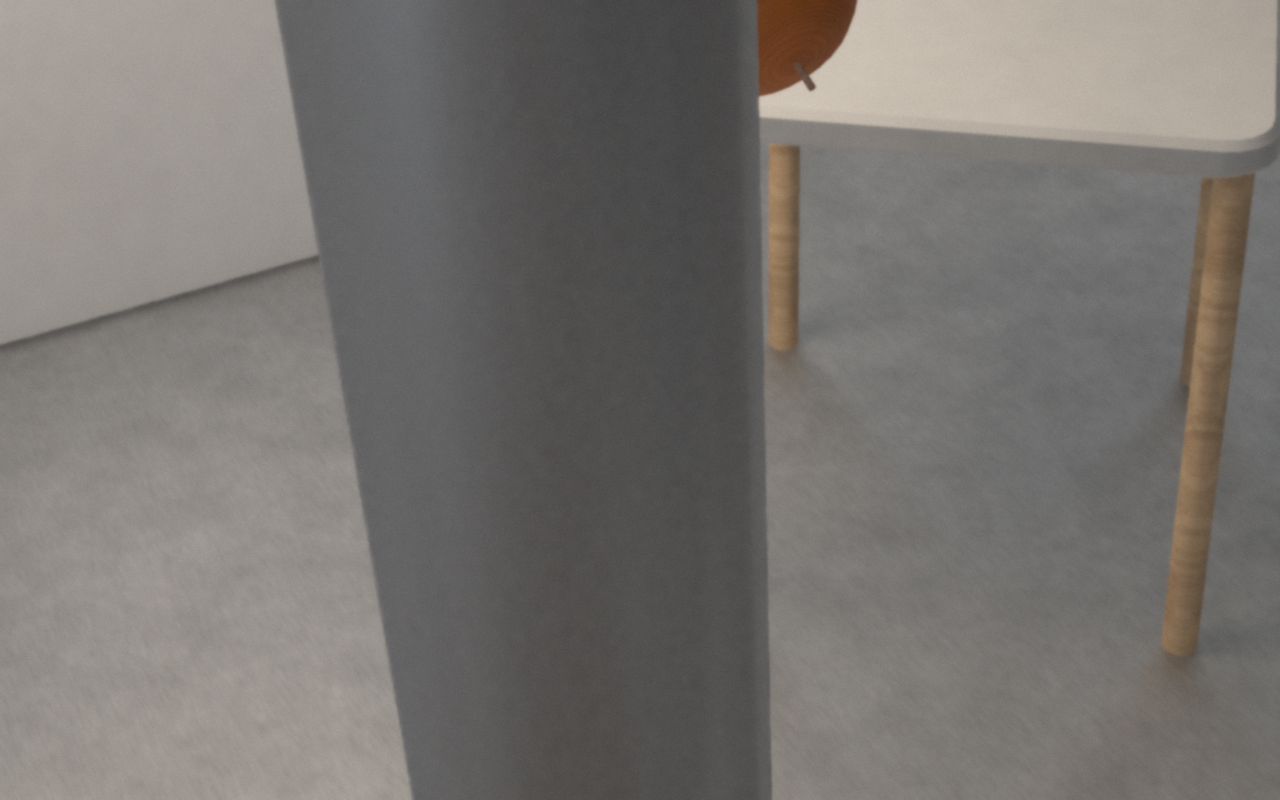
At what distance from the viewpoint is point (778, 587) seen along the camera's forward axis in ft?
6.96

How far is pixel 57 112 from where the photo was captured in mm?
2359

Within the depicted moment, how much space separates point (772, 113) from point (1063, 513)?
1.760 ft

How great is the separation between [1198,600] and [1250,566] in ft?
0.45

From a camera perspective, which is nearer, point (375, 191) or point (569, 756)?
point (375, 191)

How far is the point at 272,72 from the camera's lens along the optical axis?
2.44 m

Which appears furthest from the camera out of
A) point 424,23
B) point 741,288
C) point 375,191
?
point 741,288

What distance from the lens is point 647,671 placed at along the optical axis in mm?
432

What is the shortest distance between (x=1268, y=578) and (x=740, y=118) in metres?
1.82

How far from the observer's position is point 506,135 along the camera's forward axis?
351 mm

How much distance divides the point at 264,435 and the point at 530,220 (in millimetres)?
1987

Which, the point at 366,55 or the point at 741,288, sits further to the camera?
the point at 741,288

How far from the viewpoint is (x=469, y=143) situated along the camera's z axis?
13.86 inches

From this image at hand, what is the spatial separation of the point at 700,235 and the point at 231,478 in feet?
6.33

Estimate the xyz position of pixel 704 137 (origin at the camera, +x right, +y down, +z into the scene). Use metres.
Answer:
(0.009, -0.037, 0.368)

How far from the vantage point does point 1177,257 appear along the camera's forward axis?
253.0 centimetres

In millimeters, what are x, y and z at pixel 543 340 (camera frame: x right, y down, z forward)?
(-14, -9, 377)

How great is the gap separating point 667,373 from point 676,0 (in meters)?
0.07

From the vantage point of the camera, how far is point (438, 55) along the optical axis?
34.2 cm

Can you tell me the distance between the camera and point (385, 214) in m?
0.37

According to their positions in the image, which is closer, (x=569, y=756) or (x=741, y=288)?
(x=741, y=288)

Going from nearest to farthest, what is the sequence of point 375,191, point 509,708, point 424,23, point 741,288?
point 424,23 → point 375,191 → point 741,288 → point 509,708

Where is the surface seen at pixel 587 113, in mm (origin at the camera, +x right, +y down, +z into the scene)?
(-7, -39, 351)
